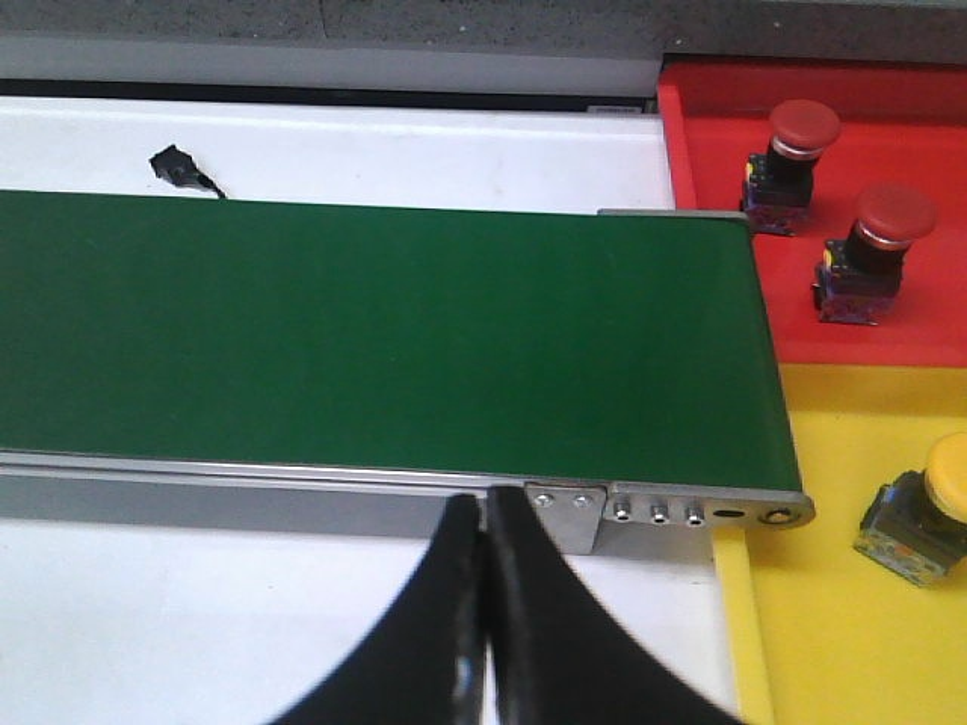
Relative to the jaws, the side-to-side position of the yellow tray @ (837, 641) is 15.0 cm to the right.
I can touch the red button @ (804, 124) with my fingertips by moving 17.2 cm to the right, 4.0 cm up and 32.9 cm forward.
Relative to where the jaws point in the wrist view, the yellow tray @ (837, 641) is 16.2 cm down.
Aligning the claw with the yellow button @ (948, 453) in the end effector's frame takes 17.8 cm to the right and 7.1 cm down.
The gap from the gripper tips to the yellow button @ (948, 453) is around 25.0 cm.
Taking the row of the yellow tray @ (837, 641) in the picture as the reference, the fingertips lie above it.
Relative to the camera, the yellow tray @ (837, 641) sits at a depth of 32.3 cm.
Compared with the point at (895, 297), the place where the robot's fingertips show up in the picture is lower.
